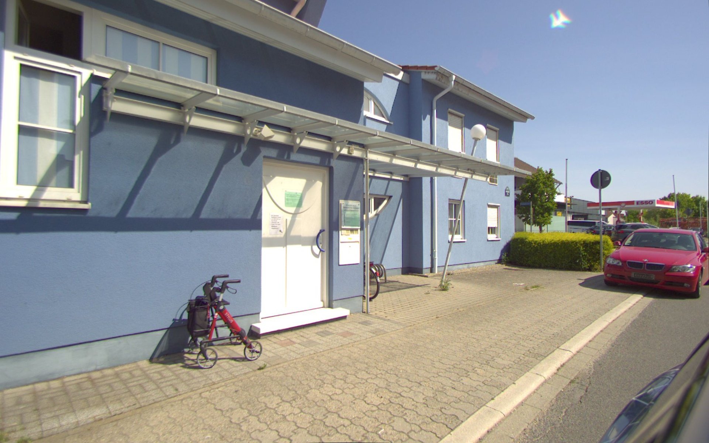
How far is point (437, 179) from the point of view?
10829 mm

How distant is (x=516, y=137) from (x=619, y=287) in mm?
7767

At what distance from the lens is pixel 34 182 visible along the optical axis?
3383 mm

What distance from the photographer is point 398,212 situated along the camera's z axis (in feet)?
34.5

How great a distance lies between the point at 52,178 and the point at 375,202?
7.85 m

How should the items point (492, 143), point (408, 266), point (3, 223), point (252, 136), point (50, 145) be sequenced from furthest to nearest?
1. point (492, 143)
2. point (408, 266)
3. point (252, 136)
4. point (50, 145)
5. point (3, 223)

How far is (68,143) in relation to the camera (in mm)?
3597

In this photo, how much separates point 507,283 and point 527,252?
5.09 meters

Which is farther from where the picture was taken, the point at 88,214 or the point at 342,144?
the point at 342,144

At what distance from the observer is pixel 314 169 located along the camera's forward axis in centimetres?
565

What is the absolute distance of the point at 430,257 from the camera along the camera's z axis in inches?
419

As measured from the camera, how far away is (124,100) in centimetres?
376

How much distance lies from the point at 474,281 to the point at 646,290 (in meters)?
3.69

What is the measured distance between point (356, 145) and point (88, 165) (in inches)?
141

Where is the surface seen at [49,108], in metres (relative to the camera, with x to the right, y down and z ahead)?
(-2.87, -1.00, 3.50)

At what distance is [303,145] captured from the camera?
5300 millimetres

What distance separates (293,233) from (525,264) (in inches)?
432

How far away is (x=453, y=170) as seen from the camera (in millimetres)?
7852

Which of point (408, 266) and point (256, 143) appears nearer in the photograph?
point (256, 143)

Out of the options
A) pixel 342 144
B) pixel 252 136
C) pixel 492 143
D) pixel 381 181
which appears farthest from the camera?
pixel 492 143

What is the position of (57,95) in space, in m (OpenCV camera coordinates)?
(-2.84, -1.14, 3.55)

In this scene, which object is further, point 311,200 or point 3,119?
point 311,200

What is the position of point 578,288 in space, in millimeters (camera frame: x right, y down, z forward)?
(5220, 1562, 8349)
